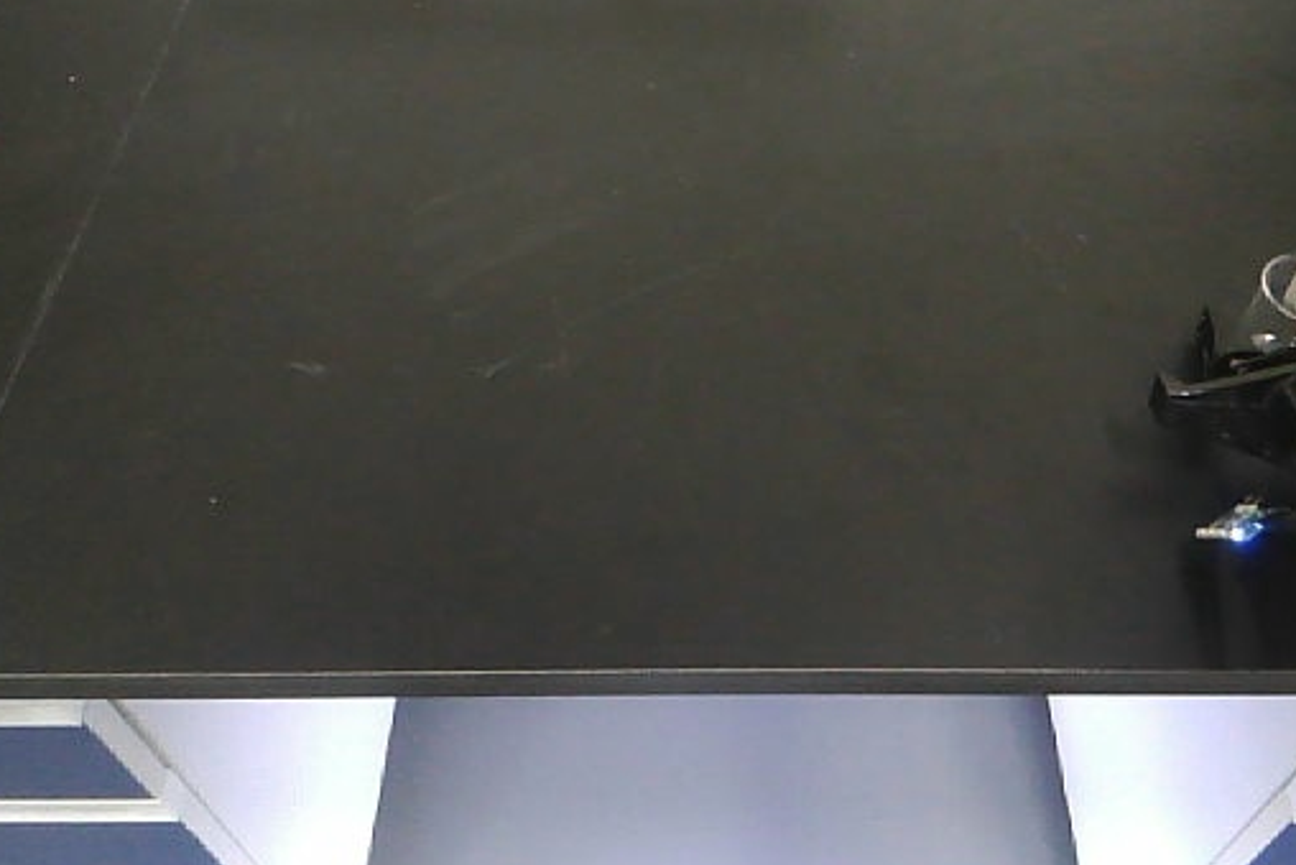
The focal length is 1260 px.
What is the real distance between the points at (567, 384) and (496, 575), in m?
0.115
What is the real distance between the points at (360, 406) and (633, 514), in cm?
15.9
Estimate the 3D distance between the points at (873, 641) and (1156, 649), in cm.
12.7
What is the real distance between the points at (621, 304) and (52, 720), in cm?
36.6
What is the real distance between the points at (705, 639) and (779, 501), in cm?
8.2
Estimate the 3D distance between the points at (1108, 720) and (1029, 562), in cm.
61.7
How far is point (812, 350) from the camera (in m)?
0.678
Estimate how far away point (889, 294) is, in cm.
69.8
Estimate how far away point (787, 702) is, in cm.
135.0
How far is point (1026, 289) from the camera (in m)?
0.703
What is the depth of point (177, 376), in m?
0.663
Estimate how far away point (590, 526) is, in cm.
60.3
